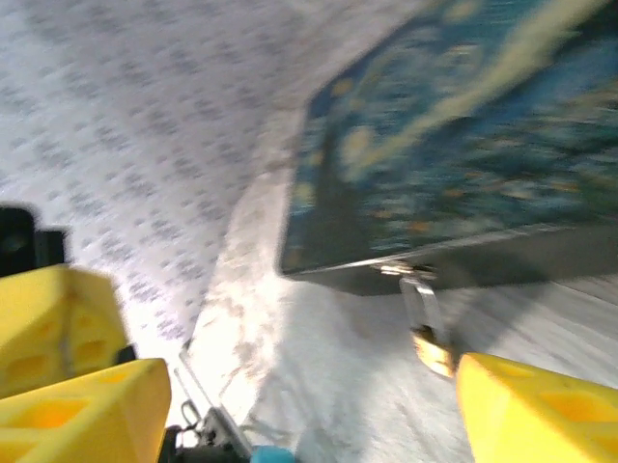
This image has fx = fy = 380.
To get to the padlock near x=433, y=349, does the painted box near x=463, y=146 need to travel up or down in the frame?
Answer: down
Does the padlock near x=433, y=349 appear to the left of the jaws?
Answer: no
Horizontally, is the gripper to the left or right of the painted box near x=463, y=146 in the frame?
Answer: left
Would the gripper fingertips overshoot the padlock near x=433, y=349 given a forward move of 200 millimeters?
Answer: yes
